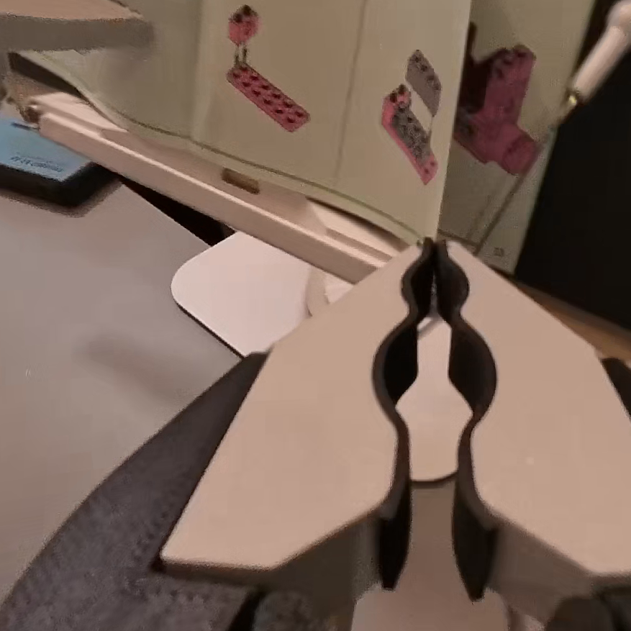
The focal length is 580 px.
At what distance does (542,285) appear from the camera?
0.529 ft

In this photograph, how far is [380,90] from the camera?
0.563 feet

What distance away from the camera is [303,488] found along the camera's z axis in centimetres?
7.5

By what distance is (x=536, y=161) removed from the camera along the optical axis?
148 millimetres

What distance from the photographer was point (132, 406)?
0.34 metres

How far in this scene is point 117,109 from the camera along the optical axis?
244 mm

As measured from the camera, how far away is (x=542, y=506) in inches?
2.63
